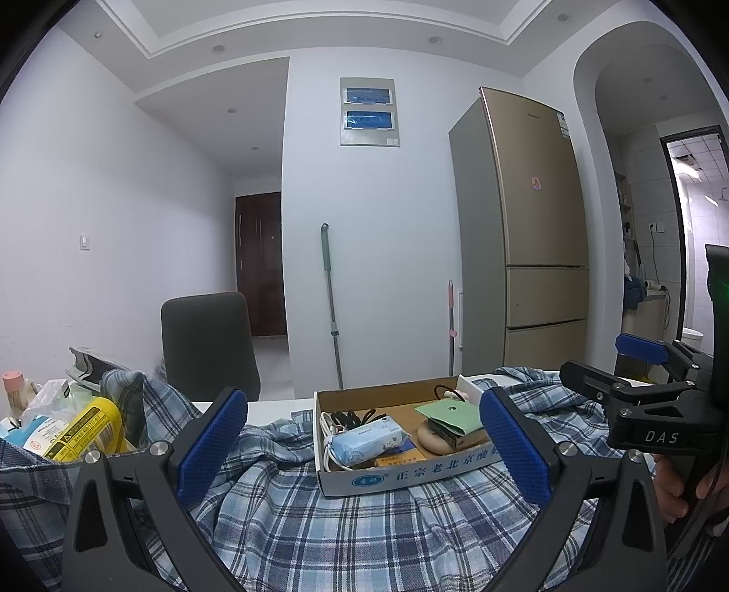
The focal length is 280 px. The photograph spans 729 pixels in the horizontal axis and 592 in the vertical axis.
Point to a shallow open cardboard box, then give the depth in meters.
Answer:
[364, 480], 0.237 meters

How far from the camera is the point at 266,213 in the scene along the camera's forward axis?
3769mm

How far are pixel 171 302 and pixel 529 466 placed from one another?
104.6cm

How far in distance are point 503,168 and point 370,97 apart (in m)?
0.922

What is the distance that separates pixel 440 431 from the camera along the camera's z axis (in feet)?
1.011

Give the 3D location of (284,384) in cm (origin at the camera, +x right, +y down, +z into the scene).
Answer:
(-72.4, 70.0, 242.8)

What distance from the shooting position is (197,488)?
6.4 cm

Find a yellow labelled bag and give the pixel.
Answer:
[77, 431]

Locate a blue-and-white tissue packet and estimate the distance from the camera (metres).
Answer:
(369, 439), 0.277 metres

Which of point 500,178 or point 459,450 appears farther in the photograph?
point 500,178

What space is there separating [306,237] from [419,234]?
23.26 inches

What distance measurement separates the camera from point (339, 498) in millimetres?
238

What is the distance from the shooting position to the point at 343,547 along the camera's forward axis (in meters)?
0.173

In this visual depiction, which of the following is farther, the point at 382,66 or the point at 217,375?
the point at 382,66

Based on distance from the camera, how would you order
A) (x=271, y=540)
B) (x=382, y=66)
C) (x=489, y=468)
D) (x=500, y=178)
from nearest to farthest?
1. (x=271, y=540)
2. (x=489, y=468)
3. (x=500, y=178)
4. (x=382, y=66)

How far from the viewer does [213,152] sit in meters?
2.584

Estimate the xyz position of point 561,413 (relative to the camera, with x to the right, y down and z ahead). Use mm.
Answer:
(306, 165, 333)

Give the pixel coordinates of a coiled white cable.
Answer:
[328, 444]

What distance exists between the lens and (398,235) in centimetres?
142.5

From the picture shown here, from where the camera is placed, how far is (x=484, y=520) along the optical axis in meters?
0.186

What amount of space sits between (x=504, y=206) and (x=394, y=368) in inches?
39.17
